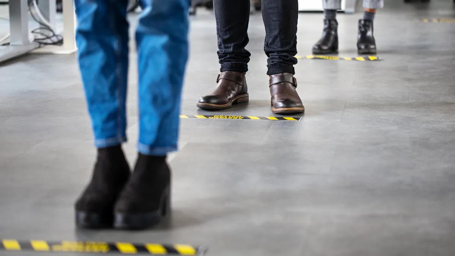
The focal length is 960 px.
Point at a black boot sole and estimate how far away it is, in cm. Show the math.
Pixel: (144, 217)
Edge pixels: (115, 228), (170, 204)
Apparent size = √((170 - 115)² + (228 - 204)²) = 60 px
Actual size ≈ 13.6 cm
Depth = focal length × actual size / apparent size = 960 × 13.6 / 60 = 217.6 cm
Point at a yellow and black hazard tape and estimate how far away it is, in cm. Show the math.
Pixel: (243, 117)
Edge pixels: (180, 117), (301, 118)
Apparent size = √((301 - 180)² + (118 - 117)²) = 121 px
Actual size ≈ 41.9 cm
Depth = focal length × actual size / apparent size = 960 × 41.9 / 121 = 332.4 cm
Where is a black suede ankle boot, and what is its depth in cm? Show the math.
Pixel: (103, 189)
Edge pixels: (88, 228), (120, 145)
Apparent size = √((120 - 88)² + (228 - 145)²) = 89 px
Actual size ≈ 20.4 cm
Depth = focal length × actual size / apparent size = 960 × 20.4 / 89 = 220.0 cm
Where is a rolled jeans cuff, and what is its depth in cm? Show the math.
Pixel: (155, 149)
Edge pixels: (137, 149), (176, 150)
Apparent size = √((176 - 137)² + (150 - 149)²) = 39 px
Actual size ≈ 9.0 cm
Depth = focal length × actual size / apparent size = 960 × 9.0 / 39 = 221.5 cm
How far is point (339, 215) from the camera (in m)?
2.295
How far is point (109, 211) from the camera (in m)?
2.205
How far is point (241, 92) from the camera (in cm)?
356.0
